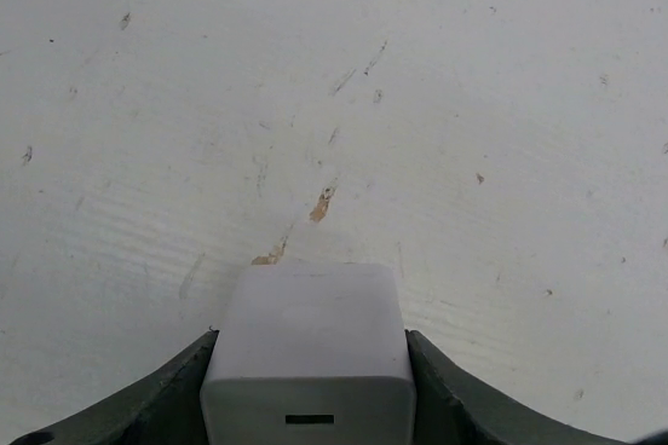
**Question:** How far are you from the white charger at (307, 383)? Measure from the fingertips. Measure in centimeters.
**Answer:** approx. 3.3 cm

